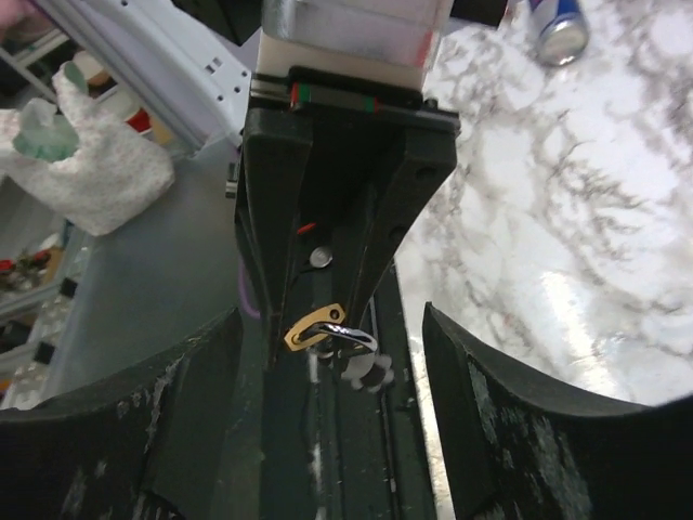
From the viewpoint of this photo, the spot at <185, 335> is 53.7 cm away.
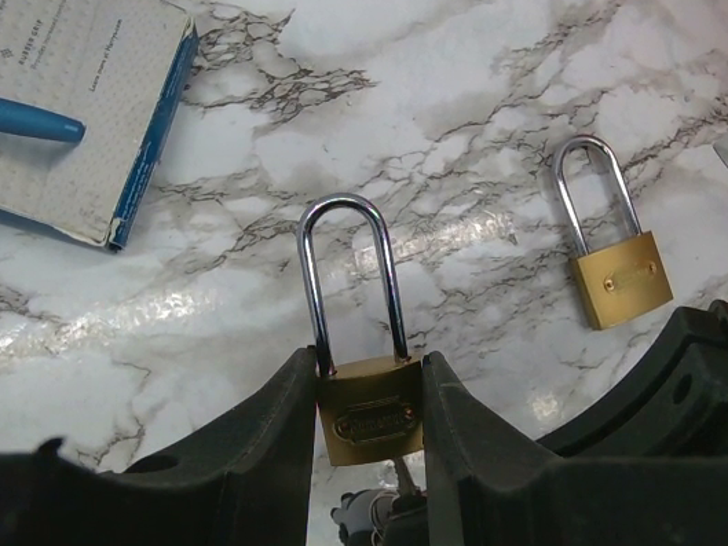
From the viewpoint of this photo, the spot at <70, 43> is 24.1 cm away.
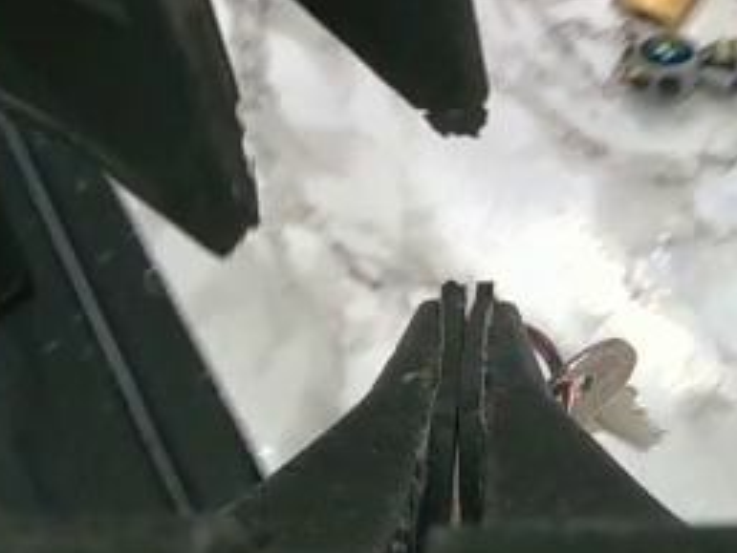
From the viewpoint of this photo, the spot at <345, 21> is 23.3 cm away.
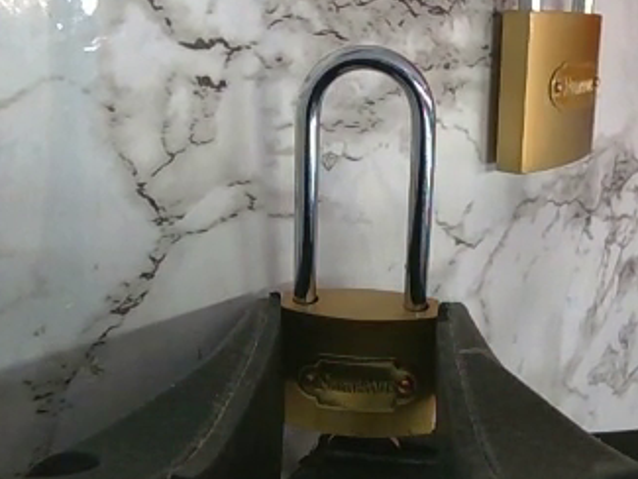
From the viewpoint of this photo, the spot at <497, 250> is 23.6 cm away.
